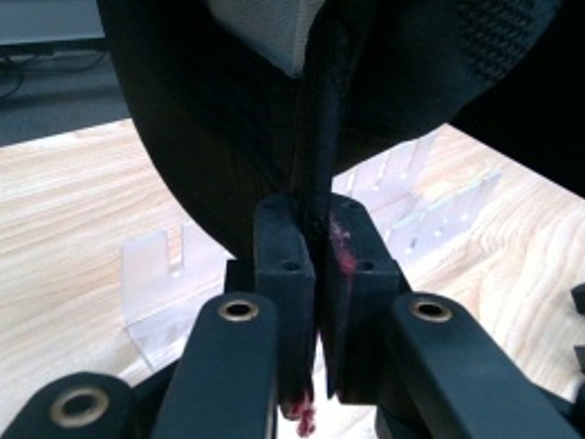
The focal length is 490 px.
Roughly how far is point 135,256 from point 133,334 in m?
0.059

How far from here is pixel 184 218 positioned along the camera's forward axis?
37.4 cm

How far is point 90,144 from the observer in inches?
16.61

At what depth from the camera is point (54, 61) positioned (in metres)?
1.911

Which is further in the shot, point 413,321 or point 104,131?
point 104,131

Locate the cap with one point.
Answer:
(231,106)

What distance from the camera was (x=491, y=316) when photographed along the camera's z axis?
14.25 inches

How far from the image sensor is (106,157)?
41.2 centimetres

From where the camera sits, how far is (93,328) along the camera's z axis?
28.2cm

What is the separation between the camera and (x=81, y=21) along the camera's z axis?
1534 mm

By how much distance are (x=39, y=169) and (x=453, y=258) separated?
1.135 feet

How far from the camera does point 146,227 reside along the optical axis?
35.8 centimetres

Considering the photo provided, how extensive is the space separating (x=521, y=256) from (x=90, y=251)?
0.346 metres

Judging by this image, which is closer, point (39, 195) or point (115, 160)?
point (39, 195)

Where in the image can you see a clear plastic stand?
(158, 283)

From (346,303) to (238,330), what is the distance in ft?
0.070

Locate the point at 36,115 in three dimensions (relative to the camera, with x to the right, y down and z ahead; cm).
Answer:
(-87.7, -35.8, 158.9)

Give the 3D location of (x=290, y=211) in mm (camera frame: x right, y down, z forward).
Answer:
(-1, -2, 99)

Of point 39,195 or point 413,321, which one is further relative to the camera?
point 39,195
